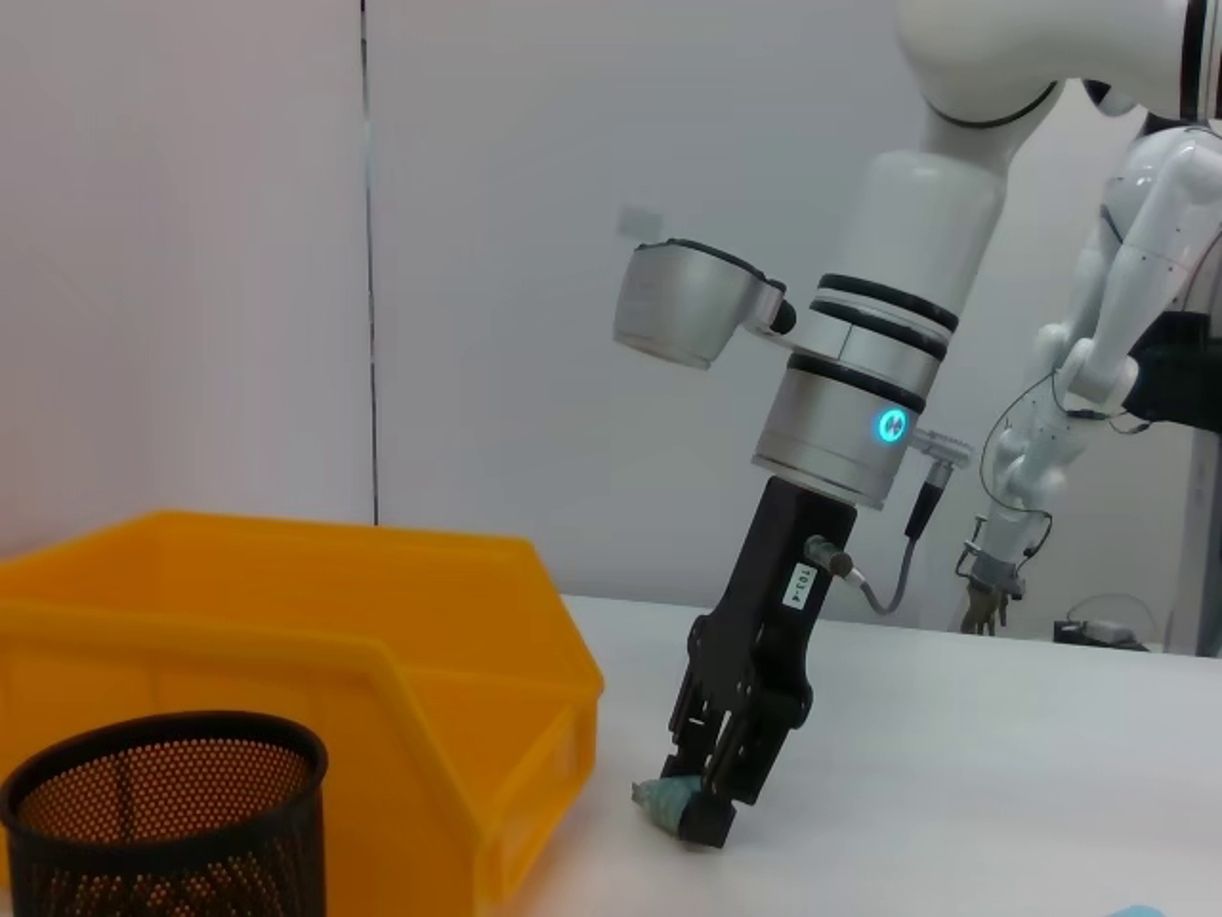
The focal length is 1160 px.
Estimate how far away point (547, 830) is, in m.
0.430
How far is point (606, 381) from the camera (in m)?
0.819
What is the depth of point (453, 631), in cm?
49.8
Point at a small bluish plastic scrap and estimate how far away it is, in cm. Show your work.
Pixel: (659, 805)
Edge pixels: (667, 778), (667, 831)
Apparent size = 831 - 778 = 53 px
Physical size ≈ 2.2 cm
Distance from the camera = focal length × physical size / apparent size = 1160 × 2.2 / 53 = 48.2 cm
